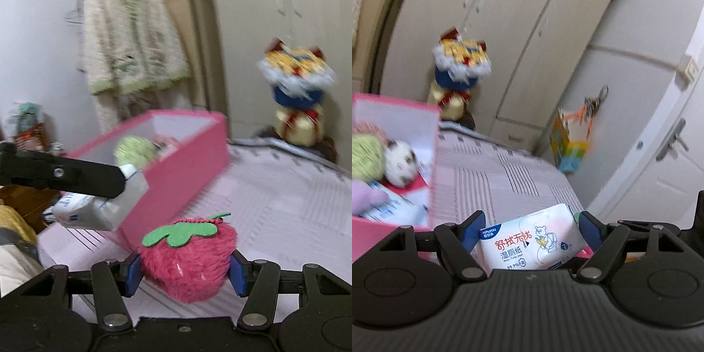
- Estimate the distance that separates the wipes pack seen at [99, 207] and the pink box seen at [181, 176]. Reply in plain English.
- Measured in 3D, the distance from the wipes pack seen at [99, 207] to the pink box seen at [181, 176] is 24.1 cm.
- Camera distance of the wipes pack seen at [99, 207]? Reply in plain English.
- The distance between the camera and the wipes pack seen at [99, 207] comes out to 13.2 cm.
- depth from camera for the pink plush strawberry seen at [188, 258]
Reply in plain English.
- From the viewpoint of this photo, the pink plush strawberry seen at [188, 258] is 11.4 cm away.
- Compare the depth of the pink box seen at [181, 176] and the surface at [125, 52]; which is closer to the camera? Reply in plain English.
- Comparing the pink box seen at [181, 176] and the surface at [125, 52], the smaller distance from the camera belongs to the pink box seen at [181, 176].
- What's the camera's distance to the surface at [194, 99]? Reply in plain English.
- The photo places the surface at [194, 99] at a depth of 140.8 cm.
- The cream cardigan seen at [131, 43] and the surface at [176, 322]: which is further from the camera? Reply in plain English.
- Of the cream cardigan seen at [131, 43] and the surface at [176, 322], the one sitting further away is the cream cardigan seen at [131, 43].
